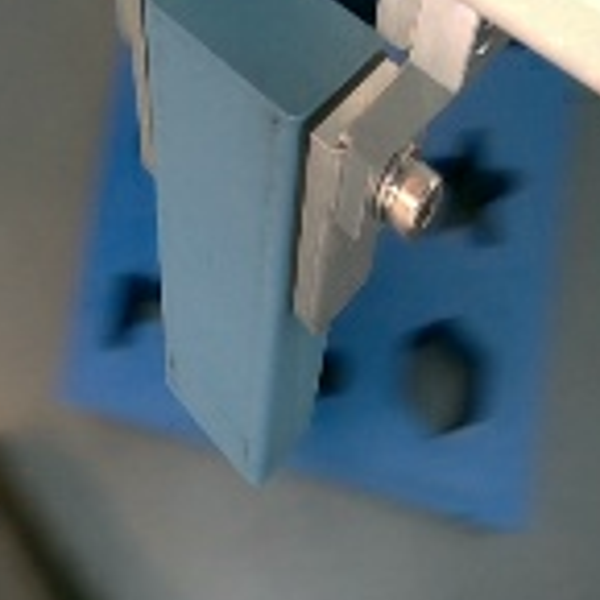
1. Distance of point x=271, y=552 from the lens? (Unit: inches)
roughly 13.8 in
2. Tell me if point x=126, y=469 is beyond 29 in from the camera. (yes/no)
no
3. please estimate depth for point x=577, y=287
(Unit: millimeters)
roughly 366 mm
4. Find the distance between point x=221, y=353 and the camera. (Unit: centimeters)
roughly 17.4 cm
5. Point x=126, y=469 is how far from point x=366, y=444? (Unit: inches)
roughly 5.7 in
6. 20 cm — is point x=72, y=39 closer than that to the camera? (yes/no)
no
